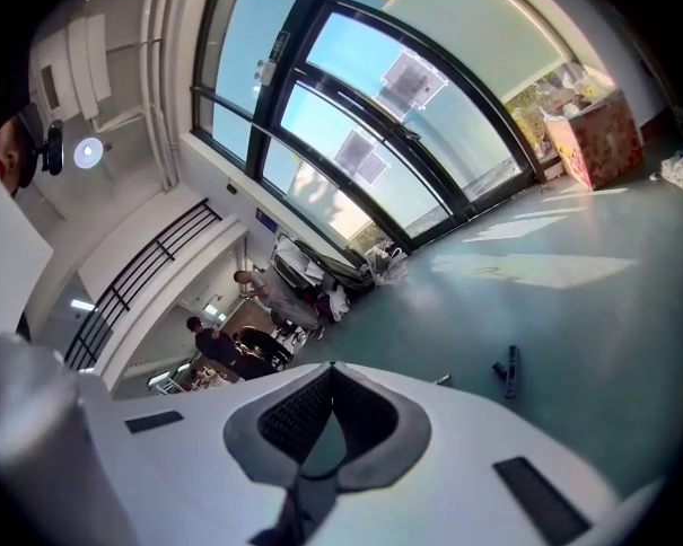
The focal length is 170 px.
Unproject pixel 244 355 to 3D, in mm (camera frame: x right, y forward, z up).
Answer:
(-1319, 1975, -1134)

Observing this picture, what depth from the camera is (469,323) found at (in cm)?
84.8

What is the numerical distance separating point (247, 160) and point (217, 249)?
1.544 meters

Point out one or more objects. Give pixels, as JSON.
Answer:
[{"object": "nozzle", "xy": [509, 372]}]

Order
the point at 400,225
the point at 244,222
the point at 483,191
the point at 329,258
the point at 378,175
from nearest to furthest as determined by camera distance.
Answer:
the point at 483,191
the point at 378,175
the point at 400,225
the point at 329,258
the point at 244,222

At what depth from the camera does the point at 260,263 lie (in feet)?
12.500

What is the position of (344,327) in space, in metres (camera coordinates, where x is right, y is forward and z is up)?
(0.046, 2.118, -0.704)

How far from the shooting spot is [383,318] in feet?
5.272

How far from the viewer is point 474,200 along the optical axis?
4.352ft

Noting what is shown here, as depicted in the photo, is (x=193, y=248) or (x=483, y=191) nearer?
(x=483, y=191)

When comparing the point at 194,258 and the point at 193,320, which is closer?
the point at 193,320

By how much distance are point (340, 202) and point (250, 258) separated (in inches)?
116.11

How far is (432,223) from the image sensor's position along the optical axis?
5.661 ft

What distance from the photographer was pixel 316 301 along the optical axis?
2.646 metres

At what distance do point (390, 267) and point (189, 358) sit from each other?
7072mm

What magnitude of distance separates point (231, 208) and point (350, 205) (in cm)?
219.1

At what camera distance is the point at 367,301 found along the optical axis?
2143 mm

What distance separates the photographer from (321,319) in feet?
9.823
